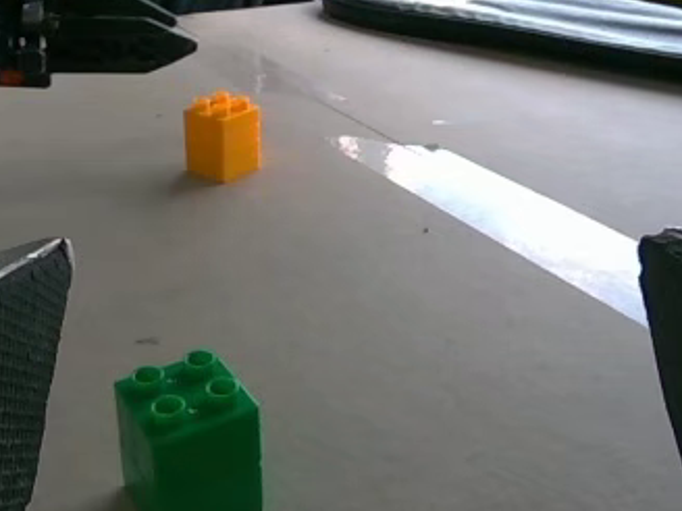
Quick check: is the yellow cube near (x=223, y=123) too wide for fingers that open to 2.3 in? Yes or no?
no

To get the yellow cube near (x=223, y=123) onto the green cube near (x=190, y=435), is the required image direction down or up?
down

Taking the yellow cube near (x=223, y=123) as the reference, is the green cube near (x=190, y=435) farther or closer from the camera's point of view?
closer

Centring the yellow cube near (x=223, y=123) horizontally in the frame: does it need to travel right or left?
right

